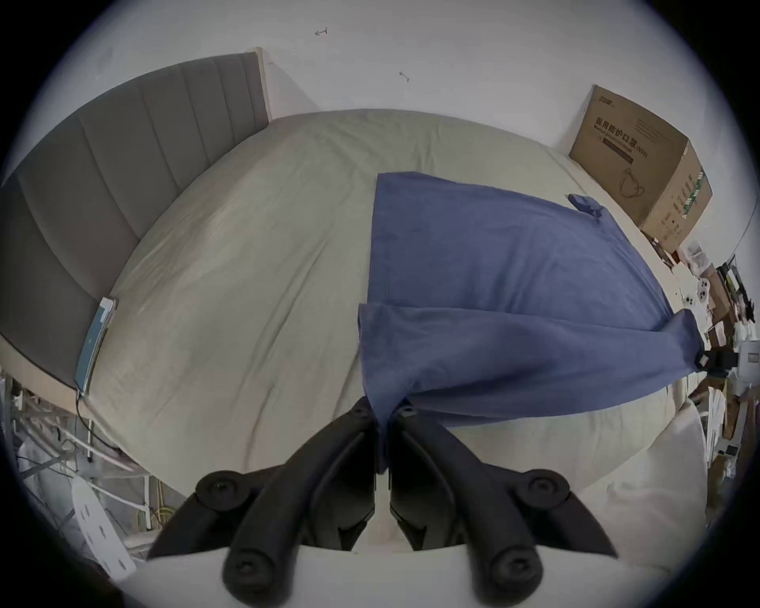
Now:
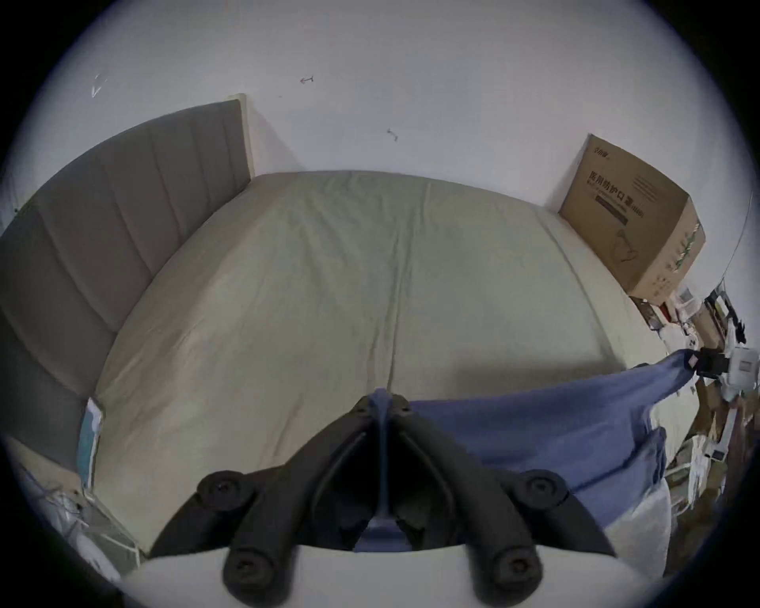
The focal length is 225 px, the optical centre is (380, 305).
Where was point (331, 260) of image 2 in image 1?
[359, 153]
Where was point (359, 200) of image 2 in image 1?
[378, 124]
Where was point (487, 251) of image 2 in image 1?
[500, 160]
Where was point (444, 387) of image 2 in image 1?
[475, 227]
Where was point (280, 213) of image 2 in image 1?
[305, 134]
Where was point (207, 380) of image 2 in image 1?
[240, 232]
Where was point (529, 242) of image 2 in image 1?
[538, 163]
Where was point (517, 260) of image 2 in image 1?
[528, 170]
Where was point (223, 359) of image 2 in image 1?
[259, 215]
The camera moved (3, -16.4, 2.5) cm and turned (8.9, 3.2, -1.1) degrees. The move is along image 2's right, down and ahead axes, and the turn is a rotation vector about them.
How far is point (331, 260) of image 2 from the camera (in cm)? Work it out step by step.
Same point in image 1: (359, 153)
Lens distortion: too large to triangulate
Depth by eye ≈ 41.1 cm
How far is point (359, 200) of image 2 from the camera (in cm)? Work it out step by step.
Same point in image 1: (378, 124)
Lens distortion: too large to triangulate
Depth by eye ≈ 60.3 cm
